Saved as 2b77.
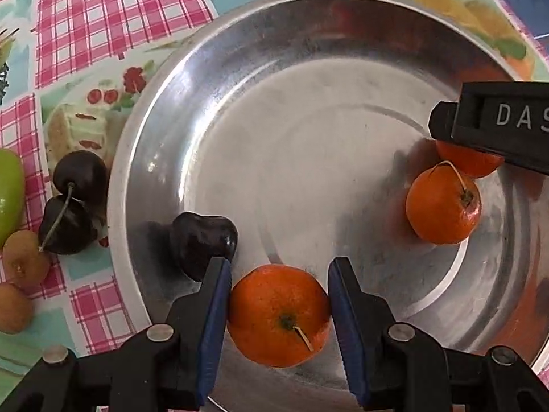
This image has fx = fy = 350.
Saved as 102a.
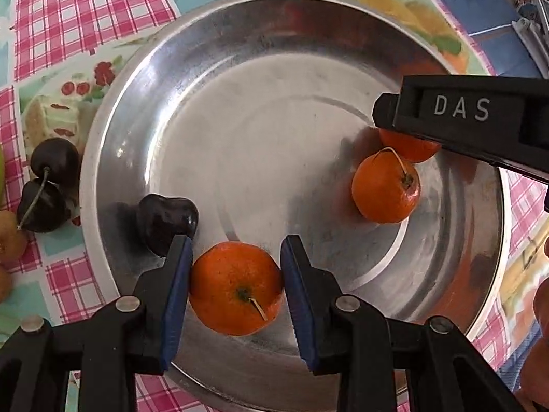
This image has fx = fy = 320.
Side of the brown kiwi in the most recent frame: left.
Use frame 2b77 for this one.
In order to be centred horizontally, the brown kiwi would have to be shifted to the right.
